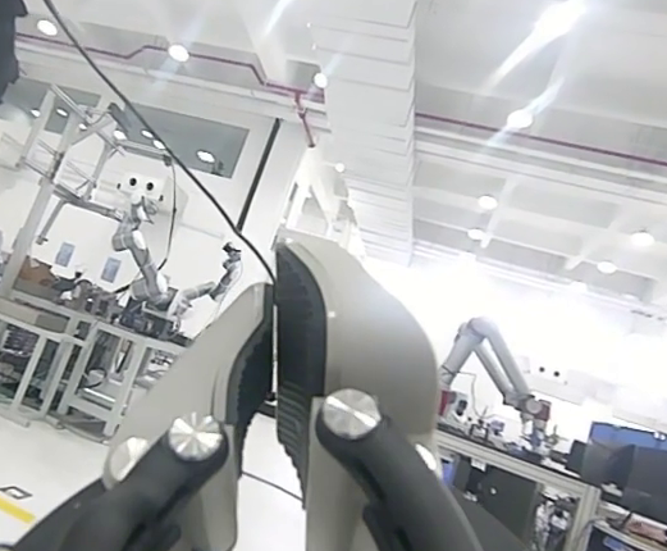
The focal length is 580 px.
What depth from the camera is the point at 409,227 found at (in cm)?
671.0

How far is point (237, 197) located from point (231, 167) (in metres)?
0.398

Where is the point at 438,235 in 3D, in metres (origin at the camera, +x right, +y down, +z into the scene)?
(1.158, -0.467, 6.795)

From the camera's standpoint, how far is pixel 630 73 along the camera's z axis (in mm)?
4485

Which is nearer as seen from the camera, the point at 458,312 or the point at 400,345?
the point at 400,345

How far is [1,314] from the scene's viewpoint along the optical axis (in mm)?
3710

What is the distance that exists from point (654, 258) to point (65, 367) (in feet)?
19.076

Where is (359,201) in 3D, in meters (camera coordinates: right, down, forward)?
(0.243, -0.850, 6.701)

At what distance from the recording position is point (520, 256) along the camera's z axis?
6624 mm

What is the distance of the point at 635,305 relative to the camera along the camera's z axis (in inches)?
247.30

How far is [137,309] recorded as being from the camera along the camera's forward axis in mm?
4174

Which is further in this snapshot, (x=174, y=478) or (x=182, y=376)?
(x=182, y=376)

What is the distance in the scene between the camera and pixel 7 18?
0.413 feet

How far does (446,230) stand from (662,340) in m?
2.455

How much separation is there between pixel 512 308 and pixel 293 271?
22.135ft

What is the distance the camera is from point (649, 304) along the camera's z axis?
247.25 inches
